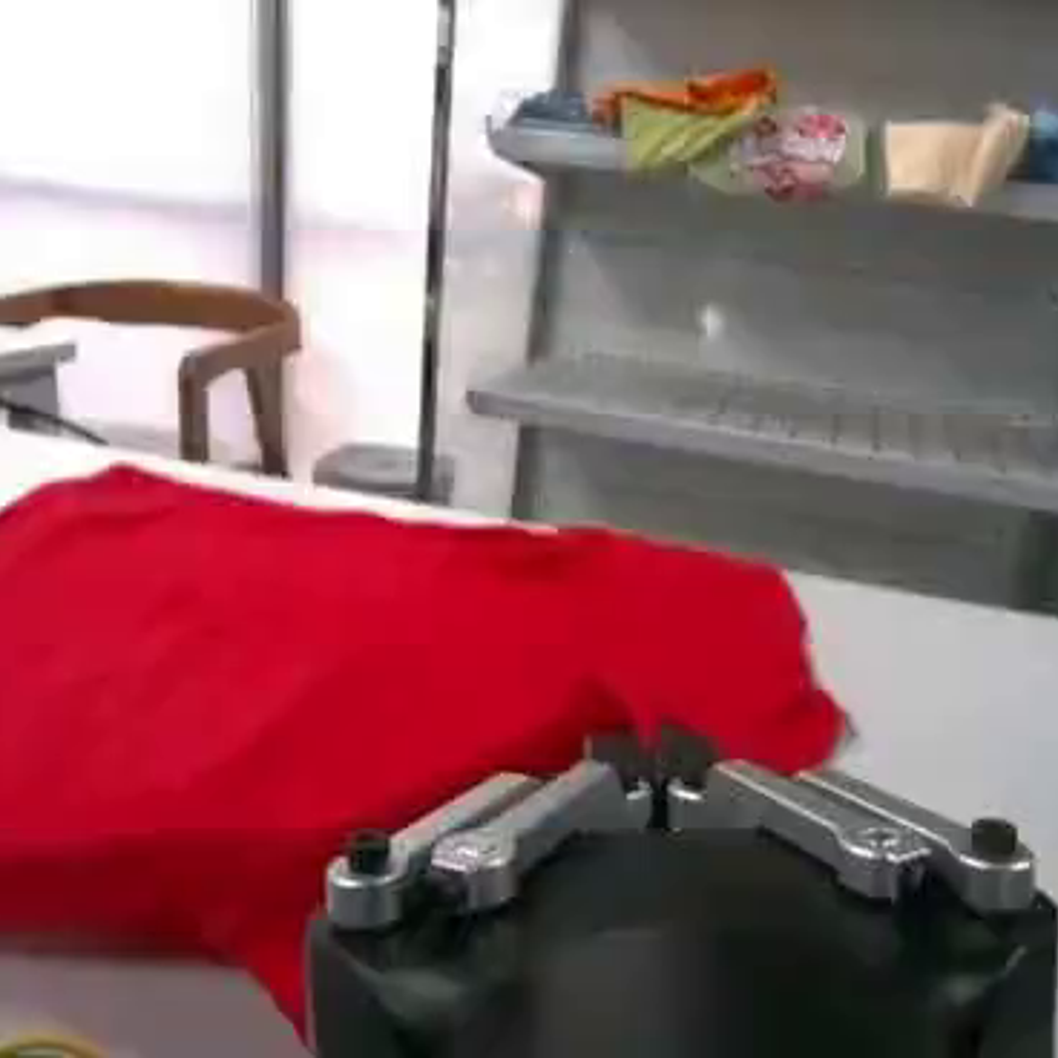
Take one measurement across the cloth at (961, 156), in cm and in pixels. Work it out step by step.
True span ≈ 15.8 cm
Edge pixels: (887, 161), (1022, 152)
Span in pixels = √((1022 − 887)² + (161 − 152)²) = 135 px
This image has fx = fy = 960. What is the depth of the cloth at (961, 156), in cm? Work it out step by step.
Distance = focal length × true span / span in pixels = 960 × 15.8 / 135 = 112.4 cm
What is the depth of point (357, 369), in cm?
211.4
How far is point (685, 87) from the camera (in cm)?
121.0
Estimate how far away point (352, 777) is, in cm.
37.2
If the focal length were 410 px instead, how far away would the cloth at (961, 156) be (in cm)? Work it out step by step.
Distance = focal length × true span / span in pixels = 410 × 15.8 / 135 = 48.0 cm
